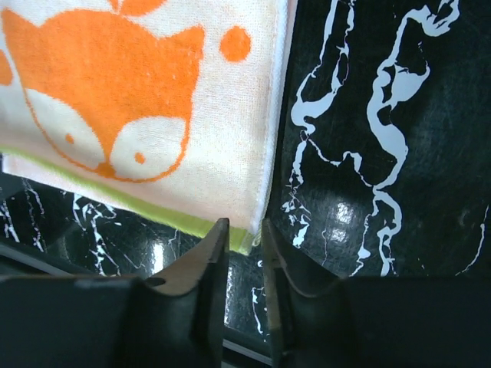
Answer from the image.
The towel at (140, 103) sideways from the fingers: how far? Tell me briefly.

From here, 0.067 m to the left.

Moving forward 0.03 m along where it's aimed, does the hand stay short of the towel at (140, 103)?

yes

